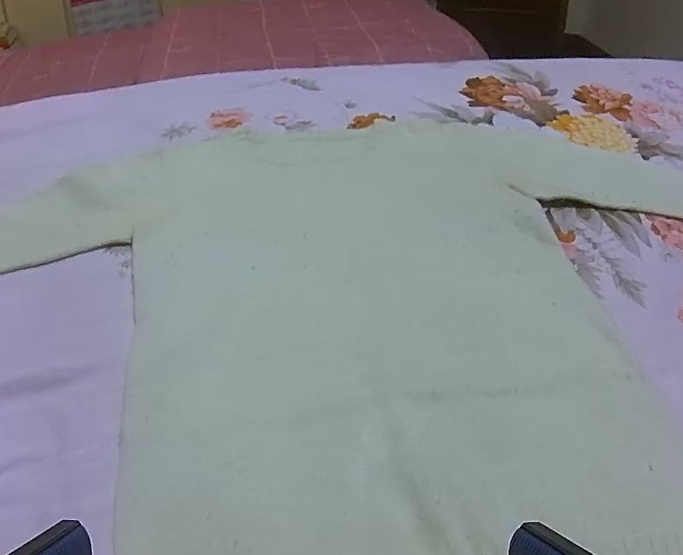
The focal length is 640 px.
Comparing the spot at x=342, y=364 and the pink cover @ x=267, y=32, the more distant object is the pink cover @ x=267, y=32.
The distance between the lens and the pale green knitted sweater @ x=352, y=330 is 491mm.
Relative to the camera, the spot at x=244, y=79 sits at a depth of 904mm.
For the spot at x=327, y=102 versus the spot at x=442, y=248, closer to the camera is the spot at x=442, y=248.
Taking the spot at x=39, y=413 as the reference, the spot at x=393, y=263 is farther away by 133mm.
The distance between the camera and the spot at x=302, y=63 comes out to 1712mm.
